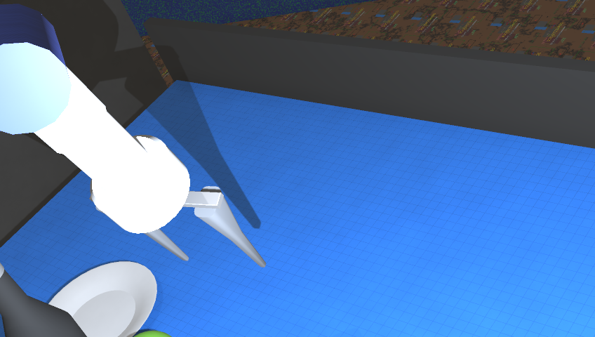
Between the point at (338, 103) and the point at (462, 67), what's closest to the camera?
The point at (462, 67)
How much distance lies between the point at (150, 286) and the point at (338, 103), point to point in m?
Approximately 0.42 metres
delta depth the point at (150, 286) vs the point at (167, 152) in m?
Approximately 0.56 metres
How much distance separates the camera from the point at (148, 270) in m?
Approximately 1.25 metres
